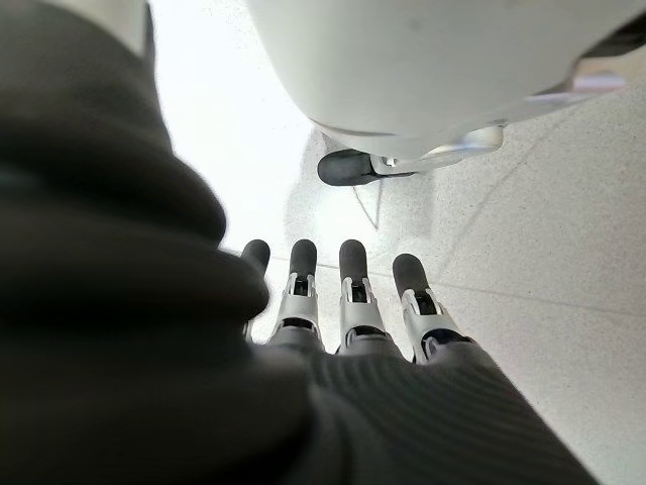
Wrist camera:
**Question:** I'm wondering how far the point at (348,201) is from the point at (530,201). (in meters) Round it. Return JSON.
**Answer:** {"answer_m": 0.32}

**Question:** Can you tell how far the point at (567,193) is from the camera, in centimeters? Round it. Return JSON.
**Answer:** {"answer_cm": 52}

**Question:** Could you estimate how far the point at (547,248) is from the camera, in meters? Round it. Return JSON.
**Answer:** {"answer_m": 0.53}

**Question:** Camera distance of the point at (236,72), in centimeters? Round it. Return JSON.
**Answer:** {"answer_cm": 59}

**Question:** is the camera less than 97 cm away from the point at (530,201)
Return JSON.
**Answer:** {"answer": true}

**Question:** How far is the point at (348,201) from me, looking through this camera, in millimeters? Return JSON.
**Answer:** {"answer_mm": 568}

